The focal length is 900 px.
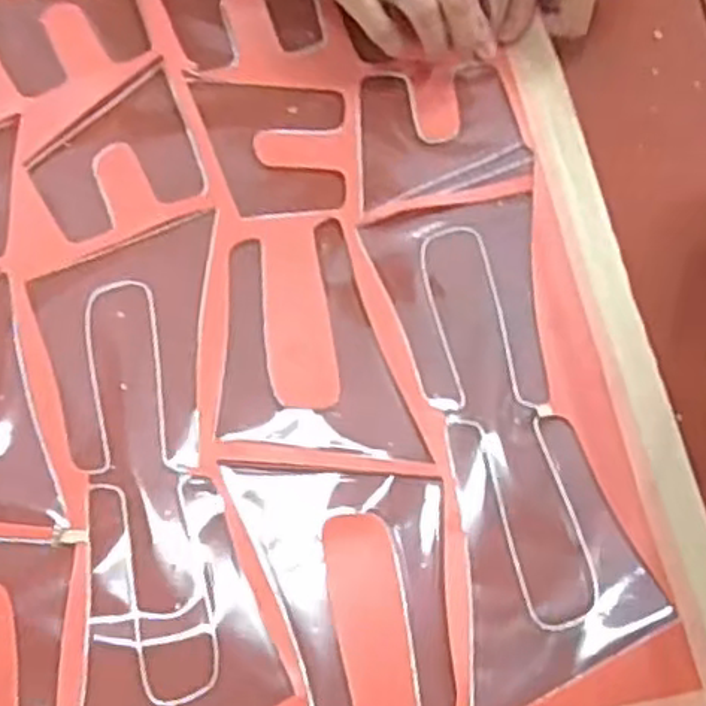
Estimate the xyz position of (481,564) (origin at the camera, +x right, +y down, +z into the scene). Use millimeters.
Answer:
(66, 110, 454)

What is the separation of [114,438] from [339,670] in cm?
17.5

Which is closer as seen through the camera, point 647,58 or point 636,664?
point 636,664

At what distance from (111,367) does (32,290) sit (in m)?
0.068

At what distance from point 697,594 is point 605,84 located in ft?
1.064

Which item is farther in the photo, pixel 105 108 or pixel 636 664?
pixel 105 108

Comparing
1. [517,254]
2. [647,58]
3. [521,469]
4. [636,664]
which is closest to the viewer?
[636,664]

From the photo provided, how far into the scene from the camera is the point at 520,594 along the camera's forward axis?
1.460 ft

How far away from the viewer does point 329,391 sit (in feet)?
1.630

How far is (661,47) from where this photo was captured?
0.595 m

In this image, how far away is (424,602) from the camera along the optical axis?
44.5cm

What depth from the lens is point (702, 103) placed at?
0.576 metres

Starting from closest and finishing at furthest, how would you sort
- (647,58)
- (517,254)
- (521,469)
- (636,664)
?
1. (636,664)
2. (521,469)
3. (517,254)
4. (647,58)

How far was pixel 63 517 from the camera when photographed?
467mm

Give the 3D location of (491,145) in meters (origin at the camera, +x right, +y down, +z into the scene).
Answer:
(0.086, -0.126, 0.565)

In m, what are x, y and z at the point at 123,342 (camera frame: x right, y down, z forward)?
(-0.130, -0.004, 0.514)

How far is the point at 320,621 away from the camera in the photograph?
44.3 cm

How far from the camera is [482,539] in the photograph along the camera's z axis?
1.505ft

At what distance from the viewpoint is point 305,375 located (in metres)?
0.501

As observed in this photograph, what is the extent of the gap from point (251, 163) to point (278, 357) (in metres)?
0.131

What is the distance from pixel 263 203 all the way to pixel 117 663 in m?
0.273

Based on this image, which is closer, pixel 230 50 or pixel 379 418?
pixel 379 418

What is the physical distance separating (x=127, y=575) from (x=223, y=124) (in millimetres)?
282
